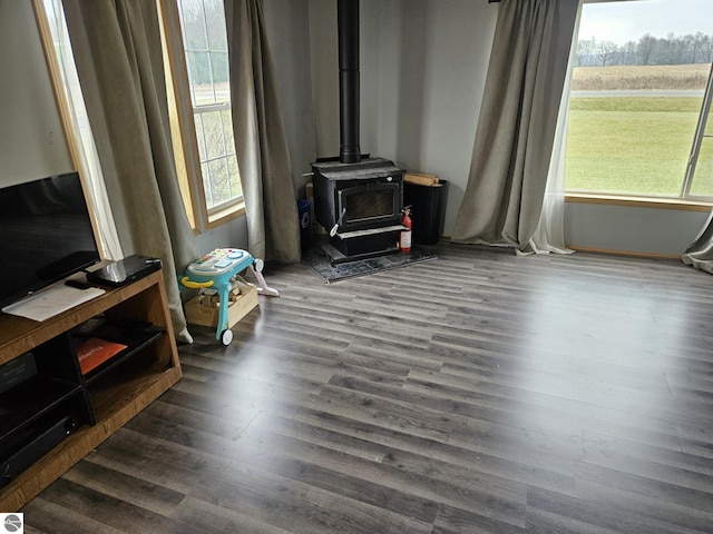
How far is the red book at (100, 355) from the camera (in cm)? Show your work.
Endpoints: (81, 374), (126, 345)
True span ≈ 24.2 cm
Span in pixels = √((126 - 81)² + (374 - 345)²) = 54 px
Focal length ≈ 440 px
Depth = focal length · true span / span in pixels = 440 · 24.2 / 54 = 197.2 cm
